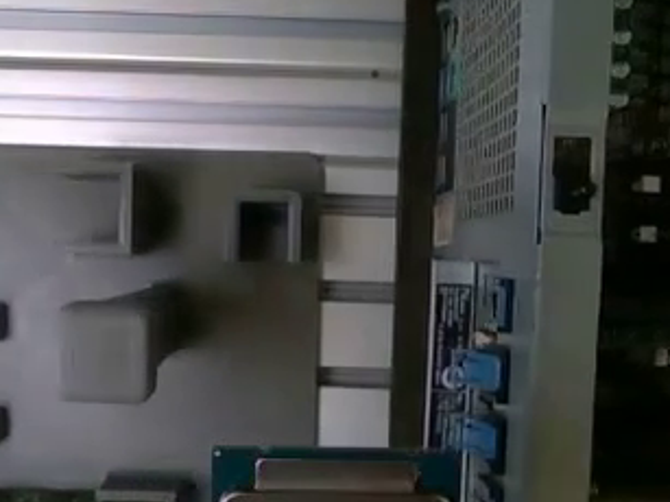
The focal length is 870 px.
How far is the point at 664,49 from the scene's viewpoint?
37.8 cm

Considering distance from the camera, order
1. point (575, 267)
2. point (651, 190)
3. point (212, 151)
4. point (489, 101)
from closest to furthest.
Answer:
point (575, 267) → point (489, 101) → point (651, 190) → point (212, 151)

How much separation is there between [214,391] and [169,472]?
0.043 metres

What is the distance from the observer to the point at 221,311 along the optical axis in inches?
15.28

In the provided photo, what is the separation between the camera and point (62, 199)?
38.4cm

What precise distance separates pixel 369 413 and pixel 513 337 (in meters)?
0.165

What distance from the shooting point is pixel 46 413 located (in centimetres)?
38.3

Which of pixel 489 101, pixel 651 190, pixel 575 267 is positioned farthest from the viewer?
pixel 651 190

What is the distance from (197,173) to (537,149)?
19.4 centimetres

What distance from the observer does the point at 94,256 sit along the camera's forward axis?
0.384 meters

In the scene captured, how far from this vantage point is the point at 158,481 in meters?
0.382

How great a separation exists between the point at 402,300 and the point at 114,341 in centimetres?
16.5

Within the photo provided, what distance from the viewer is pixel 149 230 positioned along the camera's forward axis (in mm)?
386

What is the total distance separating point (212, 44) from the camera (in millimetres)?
393

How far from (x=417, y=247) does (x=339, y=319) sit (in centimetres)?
5.0

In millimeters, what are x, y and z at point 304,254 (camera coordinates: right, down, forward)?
(-14, 2, 391)

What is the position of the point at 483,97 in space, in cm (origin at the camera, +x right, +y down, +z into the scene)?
(4.9, -5.2, 29.8)

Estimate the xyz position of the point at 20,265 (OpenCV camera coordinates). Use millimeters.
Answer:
(-143, 6, 382)

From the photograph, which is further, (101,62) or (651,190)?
(101,62)

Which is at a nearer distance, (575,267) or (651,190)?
(575,267)

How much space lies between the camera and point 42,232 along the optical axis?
0.383 m

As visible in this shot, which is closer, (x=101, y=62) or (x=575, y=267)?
(x=575, y=267)
